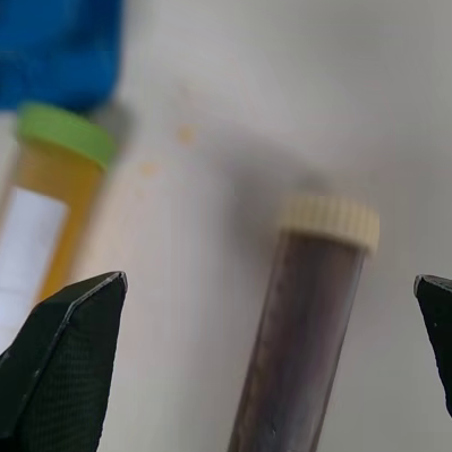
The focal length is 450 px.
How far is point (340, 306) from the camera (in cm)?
14.3
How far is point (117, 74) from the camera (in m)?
0.178
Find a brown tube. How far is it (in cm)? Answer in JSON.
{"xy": [297, 354], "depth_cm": 14.2}
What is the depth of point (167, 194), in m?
0.174
